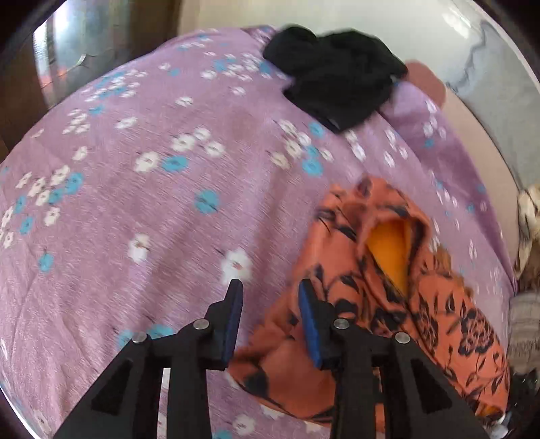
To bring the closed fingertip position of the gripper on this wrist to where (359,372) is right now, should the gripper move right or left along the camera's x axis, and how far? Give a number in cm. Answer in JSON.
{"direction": "right", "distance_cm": 3.0}

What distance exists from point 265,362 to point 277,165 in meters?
0.177

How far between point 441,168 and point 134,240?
54.8 cm

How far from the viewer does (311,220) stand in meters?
0.191

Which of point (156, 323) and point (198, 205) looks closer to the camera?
point (156, 323)

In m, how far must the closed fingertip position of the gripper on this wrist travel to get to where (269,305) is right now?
0.025

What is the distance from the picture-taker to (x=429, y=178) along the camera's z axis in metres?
0.318

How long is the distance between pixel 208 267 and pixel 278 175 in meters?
0.113

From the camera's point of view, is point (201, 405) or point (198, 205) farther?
point (198, 205)

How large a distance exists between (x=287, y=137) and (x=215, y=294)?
0.194 meters

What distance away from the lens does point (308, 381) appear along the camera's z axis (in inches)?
3.51

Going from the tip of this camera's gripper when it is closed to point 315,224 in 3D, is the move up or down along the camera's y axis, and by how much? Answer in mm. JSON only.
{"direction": "up", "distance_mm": 42}

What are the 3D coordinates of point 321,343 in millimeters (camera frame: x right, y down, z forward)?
(21, 44, 72)

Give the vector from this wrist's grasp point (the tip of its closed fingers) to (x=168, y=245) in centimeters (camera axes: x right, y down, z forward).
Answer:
(-7.5, -2.5, 1.3)

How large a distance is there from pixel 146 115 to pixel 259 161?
160 millimetres

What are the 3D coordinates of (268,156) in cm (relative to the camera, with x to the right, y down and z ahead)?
(0.0, -8.0, 20.8)

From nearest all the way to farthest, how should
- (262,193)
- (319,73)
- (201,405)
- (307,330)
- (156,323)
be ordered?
(201,405), (307,330), (156,323), (262,193), (319,73)

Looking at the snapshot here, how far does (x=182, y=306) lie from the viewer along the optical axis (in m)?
0.128

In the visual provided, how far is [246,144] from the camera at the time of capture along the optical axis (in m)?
0.209

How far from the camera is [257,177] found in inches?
7.54

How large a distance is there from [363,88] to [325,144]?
17.7 cm

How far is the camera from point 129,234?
136mm

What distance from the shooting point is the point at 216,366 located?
0.066m

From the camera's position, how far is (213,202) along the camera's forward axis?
16.9 centimetres

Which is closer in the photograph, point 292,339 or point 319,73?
point 292,339

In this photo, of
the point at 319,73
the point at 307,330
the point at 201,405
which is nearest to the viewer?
the point at 201,405

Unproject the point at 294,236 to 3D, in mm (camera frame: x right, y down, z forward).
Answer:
(22, 4, 179)
